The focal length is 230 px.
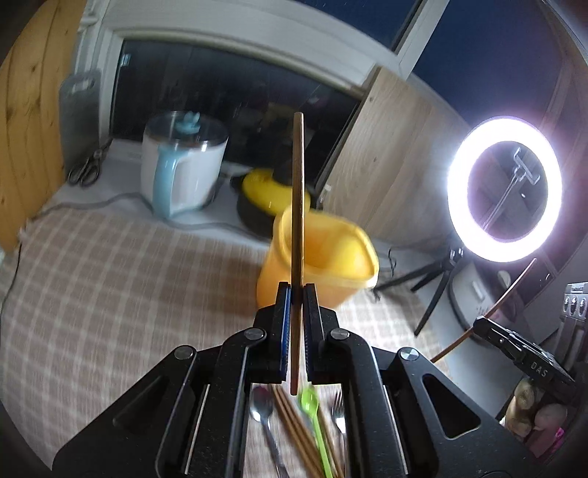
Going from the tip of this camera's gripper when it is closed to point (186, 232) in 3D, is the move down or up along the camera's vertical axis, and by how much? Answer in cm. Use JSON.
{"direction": "up", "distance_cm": 3.6}

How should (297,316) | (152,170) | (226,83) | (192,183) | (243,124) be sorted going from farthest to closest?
(243,124) > (226,83) > (192,183) > (152,170) > (297,316)

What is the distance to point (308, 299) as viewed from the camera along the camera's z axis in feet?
0.33

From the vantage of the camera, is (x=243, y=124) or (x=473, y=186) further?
(x=243, y=124)

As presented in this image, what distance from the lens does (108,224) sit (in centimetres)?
31.0

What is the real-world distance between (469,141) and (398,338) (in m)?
0.40

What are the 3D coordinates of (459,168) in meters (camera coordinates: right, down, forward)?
(0.274, -0.108, 0.294)

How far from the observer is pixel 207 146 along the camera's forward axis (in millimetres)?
346

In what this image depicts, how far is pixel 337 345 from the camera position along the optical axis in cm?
7.2

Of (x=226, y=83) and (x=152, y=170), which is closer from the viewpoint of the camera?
(x=152, y=170)

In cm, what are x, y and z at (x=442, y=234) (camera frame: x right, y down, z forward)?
(54.3, 0.7, 70.6)

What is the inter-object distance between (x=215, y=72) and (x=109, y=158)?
0.35 m

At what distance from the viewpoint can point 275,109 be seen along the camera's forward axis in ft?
1.63

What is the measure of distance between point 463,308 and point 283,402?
1.902 ft

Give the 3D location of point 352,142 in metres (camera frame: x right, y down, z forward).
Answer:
(0.130, -0.201, 0.467)

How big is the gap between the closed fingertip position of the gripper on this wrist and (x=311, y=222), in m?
0.21

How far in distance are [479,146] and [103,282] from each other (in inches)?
24.52

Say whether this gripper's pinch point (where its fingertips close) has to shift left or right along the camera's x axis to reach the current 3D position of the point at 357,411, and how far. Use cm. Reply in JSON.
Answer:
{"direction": "right", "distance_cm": 1.6}

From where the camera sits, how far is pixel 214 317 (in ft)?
0.97

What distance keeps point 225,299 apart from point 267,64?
0.49m

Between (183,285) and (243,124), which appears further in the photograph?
(243,124)

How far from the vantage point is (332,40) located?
1.104ft

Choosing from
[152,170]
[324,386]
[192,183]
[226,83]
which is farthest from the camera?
[226,83]

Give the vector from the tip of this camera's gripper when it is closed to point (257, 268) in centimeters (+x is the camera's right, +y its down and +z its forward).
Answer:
(-6.7, 2.9, 26.6)

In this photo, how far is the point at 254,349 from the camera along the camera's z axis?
72mm

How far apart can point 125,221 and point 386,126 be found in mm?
582

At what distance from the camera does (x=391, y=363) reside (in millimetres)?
65
